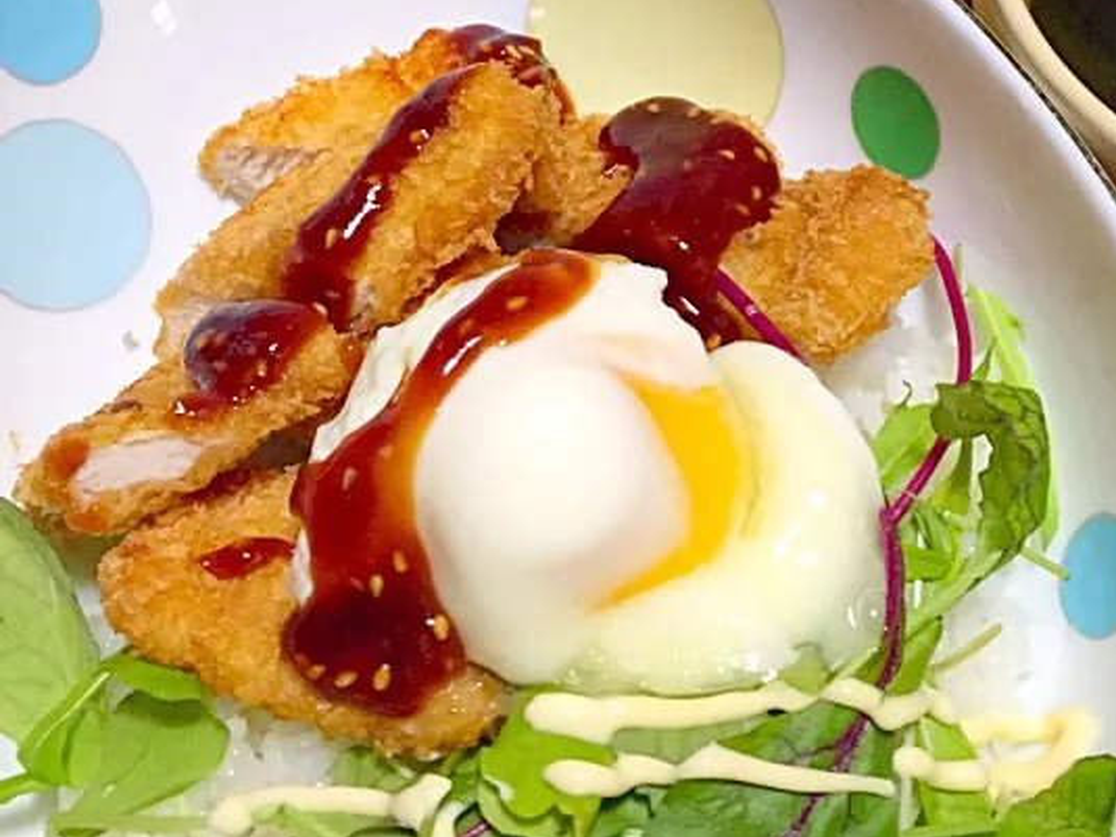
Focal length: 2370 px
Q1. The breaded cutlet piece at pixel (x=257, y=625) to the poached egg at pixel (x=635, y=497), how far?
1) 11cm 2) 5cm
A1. 2

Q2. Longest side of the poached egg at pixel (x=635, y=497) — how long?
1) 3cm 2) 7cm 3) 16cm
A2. 2

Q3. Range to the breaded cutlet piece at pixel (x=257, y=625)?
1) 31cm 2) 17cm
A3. 1

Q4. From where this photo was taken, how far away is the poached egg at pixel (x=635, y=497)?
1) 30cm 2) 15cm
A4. 1

